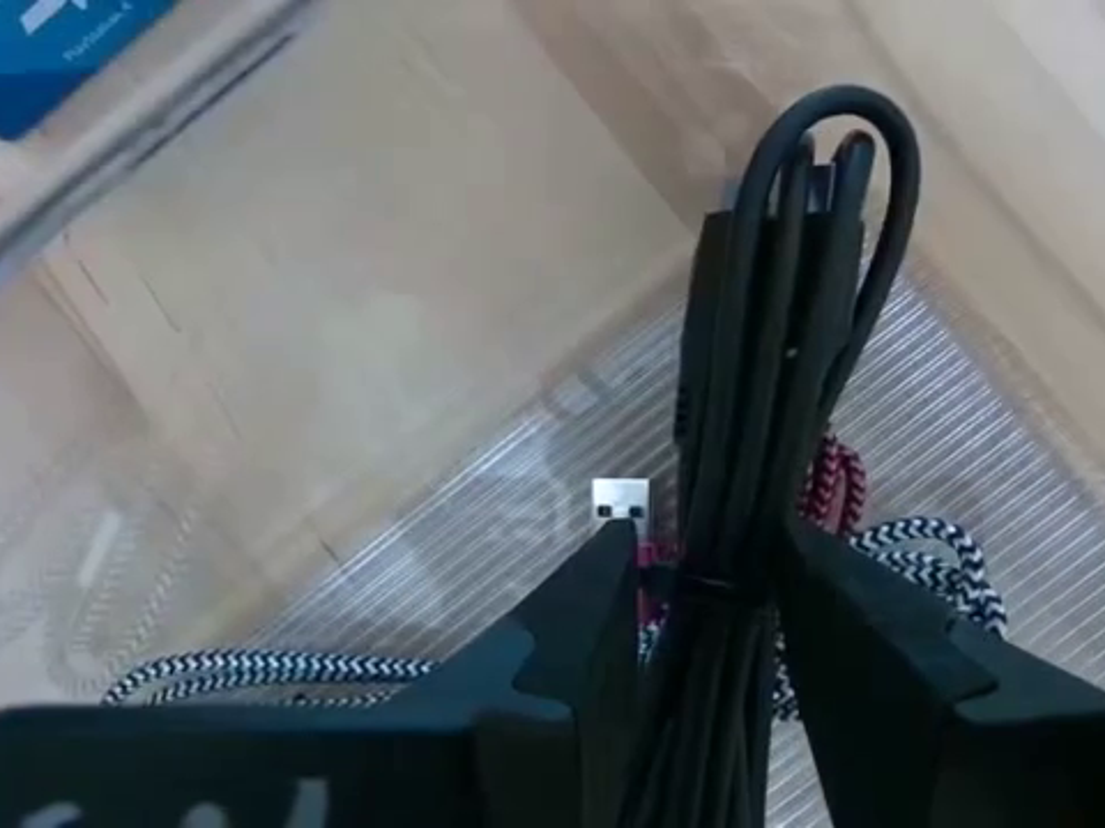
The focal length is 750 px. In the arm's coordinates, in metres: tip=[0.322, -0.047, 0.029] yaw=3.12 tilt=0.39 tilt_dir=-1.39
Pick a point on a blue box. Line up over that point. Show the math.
Blue box: at (10, 54)
Where the gripper would land: (721, 543)
Gap right in the picture ≈ -0.135 m
Gap up in the picture ≈ 0.088 m
Picture right, in the arm's axes = (cos(yaw), sin(yaw)) = (cos(3.12), sin(3.12)) = (-1.000, 0.022)
Picture up, in the arm's axes = (-sin(yaw), cos(yaw)) = (-0.022, -1.000)
Move = gap right × picture right + gap up × picture up = -0.135 × (-1.000, 0.022) + 0.088 × (-0.022, -1.000) = (0.133, -0.091) m
New position = tip + move = (0.322, -0.047) + (0.133, -0.091) = (0.455, -0.138) m
Distance to move = √(0.133² + (-0.091)²) = 0.161 m
Lined up before the move (within 0.02 m)? 0.161 ≥ 0.02, so no
